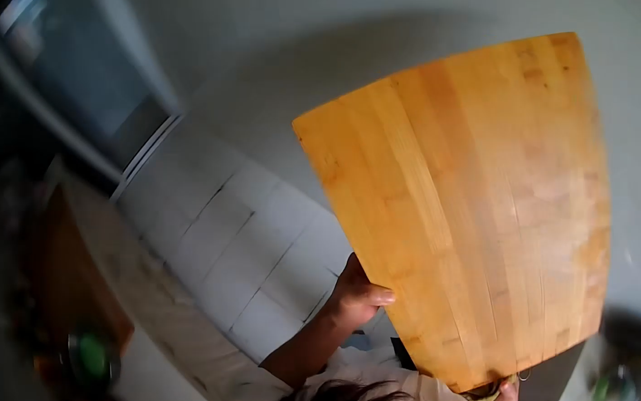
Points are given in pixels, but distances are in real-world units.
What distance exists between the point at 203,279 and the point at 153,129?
113.6cm

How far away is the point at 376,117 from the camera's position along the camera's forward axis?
0.224m

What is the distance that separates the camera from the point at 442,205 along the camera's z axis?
9.19 inches

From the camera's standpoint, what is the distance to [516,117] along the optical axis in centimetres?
19.4

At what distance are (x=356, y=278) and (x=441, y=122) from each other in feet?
0.579

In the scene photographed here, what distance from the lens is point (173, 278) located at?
1300 millimetres

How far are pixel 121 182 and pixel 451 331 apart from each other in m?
2.108

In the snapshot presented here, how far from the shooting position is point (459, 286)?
25.5cm

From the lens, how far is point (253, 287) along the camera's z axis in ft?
4.633

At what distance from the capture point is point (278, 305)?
4.610 feet

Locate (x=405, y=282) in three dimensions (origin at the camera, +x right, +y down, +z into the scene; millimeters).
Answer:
(86, 84, 266)

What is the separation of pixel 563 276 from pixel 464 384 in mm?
215

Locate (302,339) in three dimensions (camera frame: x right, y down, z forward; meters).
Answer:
(-0.030, 0.185, 0.342)

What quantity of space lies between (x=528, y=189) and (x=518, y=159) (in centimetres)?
3.2

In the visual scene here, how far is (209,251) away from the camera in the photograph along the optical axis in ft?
4.796

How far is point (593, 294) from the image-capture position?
0.218 metres

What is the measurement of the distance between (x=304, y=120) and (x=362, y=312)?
0.215 metres

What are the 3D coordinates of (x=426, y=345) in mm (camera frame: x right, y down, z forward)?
(126, 177, 289)
